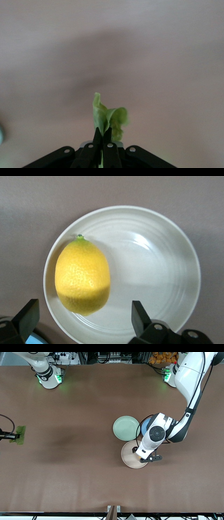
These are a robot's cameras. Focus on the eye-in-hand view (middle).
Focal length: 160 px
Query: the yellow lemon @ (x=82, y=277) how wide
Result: Somewhere near 71 mm.
